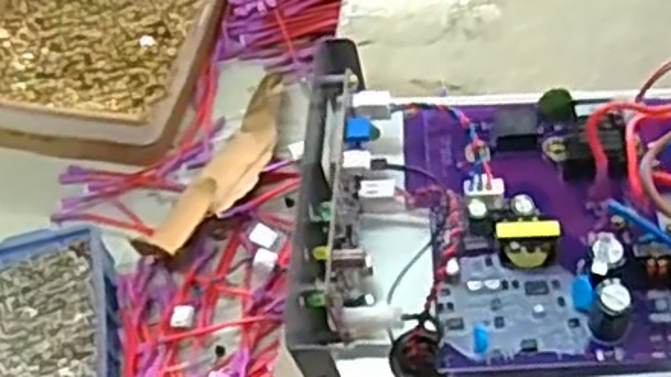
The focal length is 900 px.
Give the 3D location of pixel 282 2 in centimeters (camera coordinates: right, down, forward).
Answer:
(-4.3, -15.4, 74.9)

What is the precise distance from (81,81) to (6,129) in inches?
2.64

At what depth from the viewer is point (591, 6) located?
0.644m

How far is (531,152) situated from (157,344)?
1.079 feet

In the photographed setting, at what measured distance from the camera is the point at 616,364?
0.353 metres

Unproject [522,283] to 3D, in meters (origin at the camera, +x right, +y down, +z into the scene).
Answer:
(0.079, 0.040, 0.374)

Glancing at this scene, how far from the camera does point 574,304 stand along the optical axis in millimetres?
366

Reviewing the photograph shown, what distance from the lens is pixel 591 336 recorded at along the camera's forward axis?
1.175 ft

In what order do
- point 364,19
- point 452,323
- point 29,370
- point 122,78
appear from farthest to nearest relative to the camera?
point 122,78, point 364,19, point 29,370, point 452,323

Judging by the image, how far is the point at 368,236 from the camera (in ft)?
1.371

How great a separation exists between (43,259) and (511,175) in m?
0.377

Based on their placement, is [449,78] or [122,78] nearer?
[449,78]

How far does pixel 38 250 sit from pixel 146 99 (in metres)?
0.144

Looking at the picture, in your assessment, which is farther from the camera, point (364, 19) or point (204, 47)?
point (204, 47)

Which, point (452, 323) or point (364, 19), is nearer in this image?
point (452, 323)

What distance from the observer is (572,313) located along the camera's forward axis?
365mm

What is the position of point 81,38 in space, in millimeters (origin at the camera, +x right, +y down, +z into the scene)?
(-208, -124, 765)

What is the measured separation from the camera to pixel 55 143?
0.733m

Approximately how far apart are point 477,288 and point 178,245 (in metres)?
0.321

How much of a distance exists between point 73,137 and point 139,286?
0.136 m

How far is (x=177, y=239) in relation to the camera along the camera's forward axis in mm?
652

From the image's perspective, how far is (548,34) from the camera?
0.635m

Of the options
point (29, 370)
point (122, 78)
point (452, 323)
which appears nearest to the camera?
point (452, 323)
